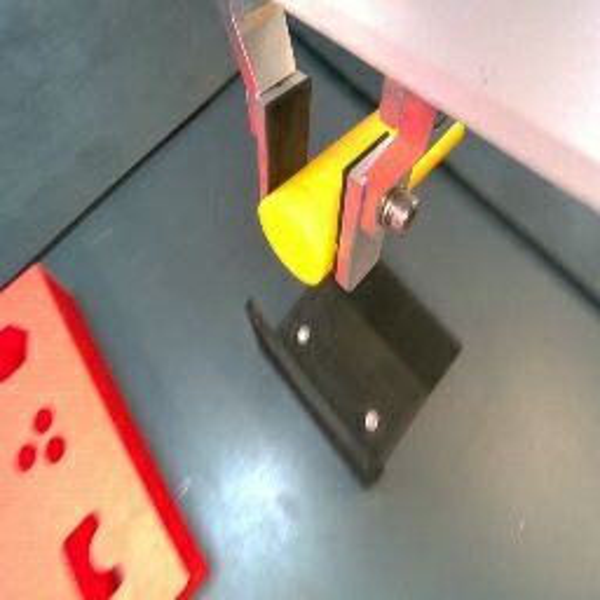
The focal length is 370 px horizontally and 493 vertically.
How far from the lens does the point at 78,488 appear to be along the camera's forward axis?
244 millimetres

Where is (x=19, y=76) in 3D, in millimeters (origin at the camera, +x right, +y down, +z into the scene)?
(-245, -153, 327)

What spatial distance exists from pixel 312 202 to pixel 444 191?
26.2 cm

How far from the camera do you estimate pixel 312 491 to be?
0.281 meters

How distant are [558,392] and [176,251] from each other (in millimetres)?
345

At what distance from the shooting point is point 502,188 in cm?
33.4

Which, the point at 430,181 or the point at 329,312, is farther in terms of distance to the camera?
the point at 430,181

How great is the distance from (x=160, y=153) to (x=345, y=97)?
208 millimetres

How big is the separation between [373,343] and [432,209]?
123 millimetres

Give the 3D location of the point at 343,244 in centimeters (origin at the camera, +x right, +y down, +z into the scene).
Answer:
(1.9, -1.6, 13.5)

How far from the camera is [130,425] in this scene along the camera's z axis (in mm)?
289

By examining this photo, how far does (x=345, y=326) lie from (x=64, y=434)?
0.221 m

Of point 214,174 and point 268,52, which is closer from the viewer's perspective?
point 268,52

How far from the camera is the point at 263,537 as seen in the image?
274 mm

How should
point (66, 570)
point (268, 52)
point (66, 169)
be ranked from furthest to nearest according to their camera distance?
1. point (66, 169)
2. point (66, 570)
3. point (268, 52)

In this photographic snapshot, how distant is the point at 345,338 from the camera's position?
0.310 metres

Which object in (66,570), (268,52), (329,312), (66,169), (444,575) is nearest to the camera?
(268,52)

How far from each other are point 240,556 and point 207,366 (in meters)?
0.116

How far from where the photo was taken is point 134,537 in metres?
0.233

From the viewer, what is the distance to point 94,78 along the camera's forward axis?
0.353 metres

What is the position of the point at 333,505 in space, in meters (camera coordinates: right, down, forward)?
(0.031, 0.115, 0.277)

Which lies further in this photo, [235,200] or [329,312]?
[235,200]

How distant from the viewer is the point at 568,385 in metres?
0.293
